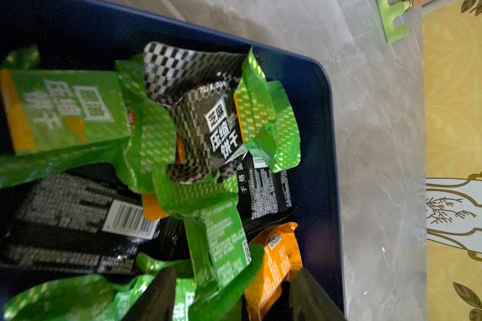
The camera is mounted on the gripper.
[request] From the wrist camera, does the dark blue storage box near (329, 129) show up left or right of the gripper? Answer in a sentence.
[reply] The dark blue storage box near (329, 129) lies to the gripper's right.
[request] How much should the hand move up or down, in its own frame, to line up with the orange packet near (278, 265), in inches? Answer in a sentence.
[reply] The up/down offset of the orange packet near (278, 265) from the tool axis, in the gripper frame, is 2.3 in down.
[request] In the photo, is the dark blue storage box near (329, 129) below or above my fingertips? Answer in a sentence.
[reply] In the photo, the dark blue storage box near (329, 129) is above the fingertips.
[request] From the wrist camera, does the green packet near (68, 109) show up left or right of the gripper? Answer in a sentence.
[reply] The green packet near (68, 109) lies to the gripper's left.
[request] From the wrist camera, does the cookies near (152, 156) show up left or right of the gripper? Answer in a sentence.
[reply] The cookies near (152, 156) lies to the gripper's left.
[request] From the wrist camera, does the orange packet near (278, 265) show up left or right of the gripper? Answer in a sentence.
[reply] The orange packet near (278, 265) lies to the gripper's right.
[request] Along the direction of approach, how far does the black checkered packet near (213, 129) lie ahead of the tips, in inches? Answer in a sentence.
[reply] In the pointing direction, the distance still to close between the jaws and the black checkered packet near (213, 129) is 2.0 in.
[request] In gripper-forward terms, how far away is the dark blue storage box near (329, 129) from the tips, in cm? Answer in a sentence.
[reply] For the fingertips to be even with the dark blue storage box near (329, 129), the arm must advance 8.6 cm.
